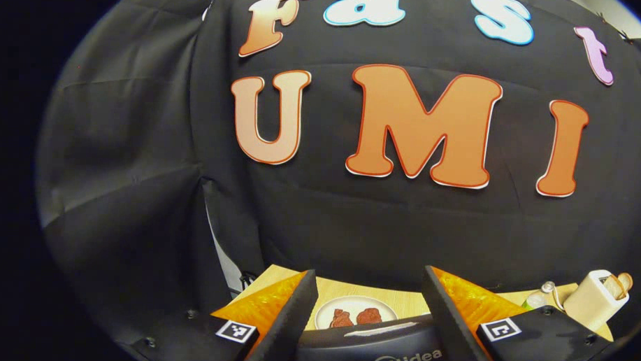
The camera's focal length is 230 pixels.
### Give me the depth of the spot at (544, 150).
35.5 centimetres

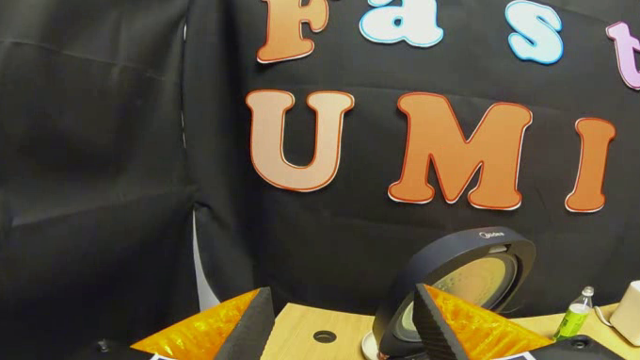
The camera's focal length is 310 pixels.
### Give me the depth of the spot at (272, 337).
64.7 centimetres

